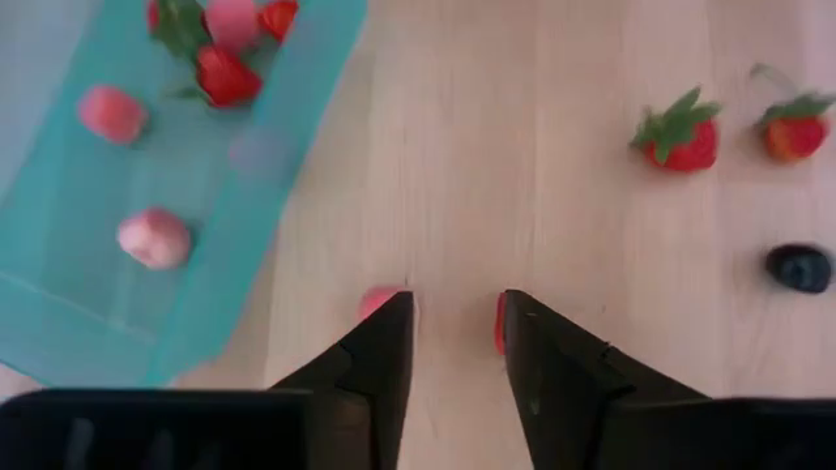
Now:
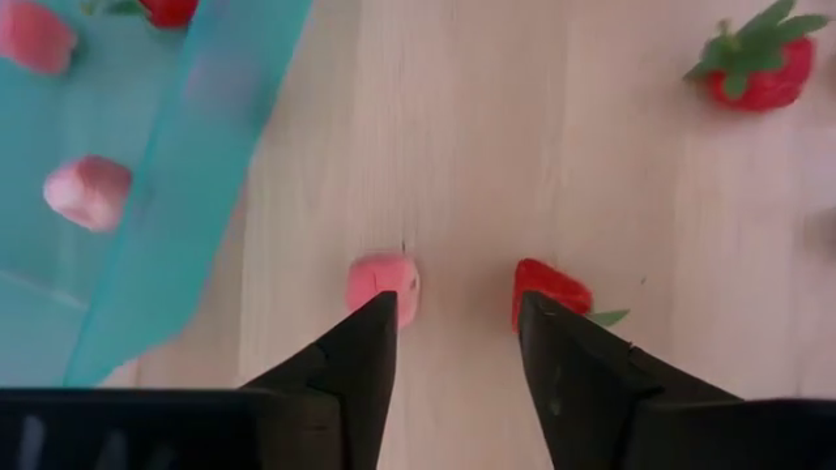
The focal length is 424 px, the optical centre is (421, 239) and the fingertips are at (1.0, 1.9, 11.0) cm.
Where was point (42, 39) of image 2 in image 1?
[119, 116]
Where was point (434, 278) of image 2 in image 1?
[431, 307]
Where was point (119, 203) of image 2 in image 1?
[176, 246]
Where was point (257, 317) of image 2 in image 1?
[283, 336]
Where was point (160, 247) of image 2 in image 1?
[216, 279]
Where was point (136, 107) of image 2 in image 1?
[192, 170]
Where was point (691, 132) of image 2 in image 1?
[636, 188]
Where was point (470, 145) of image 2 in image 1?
[460, 199]
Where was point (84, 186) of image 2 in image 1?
[151, 231]
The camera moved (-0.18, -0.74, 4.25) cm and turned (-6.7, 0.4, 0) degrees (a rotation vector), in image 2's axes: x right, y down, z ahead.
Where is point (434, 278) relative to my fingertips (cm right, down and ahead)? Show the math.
In image 1: (431, 307)
Lens distortion: small
With the camera's turn undone = (431, 307) rotated by (6.7, -0.4, 0) degrees = (428, 257)
Disparity in y = 257 - 278 = -21 px
Pixels from centre = 257 - 239 = 18 px
Depth = (focal length * move down - pixels from centre * move ahead) / disparity = (424 * (-0.74) - 18 * 4.25) / (-21) = (-313.76 - 76.5) / (-21) = -390.26 / (-21) = 18.6 cm
Right of the camera = (x - centre x) * depth / focal length = (434 - 421) * 18.6 / 424 = 0.6 cm
Down from the camera = (y - centre y) * depth / focal length = (278 - 239) * 18.6 / 424 = 1.7 cm
From the fingertips = (right, down, depth) - fingertips = (0.6, 1.7, 18.6) - (1.0, 1.9, 11.0) = (-0.4, -0.2, 7.6) cm
If I closed now, would that point be between the fingertips? no
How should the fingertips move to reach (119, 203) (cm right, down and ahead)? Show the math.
In image 1: (176, 246)
Lens distortion: small
With the camera's turn undone = (176, 246) rotated by (6.7, -0.4, 0) degrees = (171, 196)
Disparity in x = 171 - 119 = 52 px
Pixels from centre = 171 - 421 = -250 px
Depth = (focal length * move right - pixels from centre * move ahead) / disparity = (424 * (-0.18) - (-250) * 4.25) / 52 = (-76.32 - (-1062.5)) / 52 = 986.18 / 52 = 19.0 cm
Right of the camera = (x - centre x) * depth / focal length = (119 - 421) * 19.0 / 424 = -13.5 cm
Down from the camera = (y - centre y) * depth / focal length = (203 - 239) * 19.0 / 424 = -1.6 cm
From the fingertips = (right, down, depth) - fingertips = (-13.5, -1.6, 19.0) - (1.0, 1.9, 11.0) = (-14.5, -3.5, 8.0) cm
If I closed now, would that point be between the fingertips? no
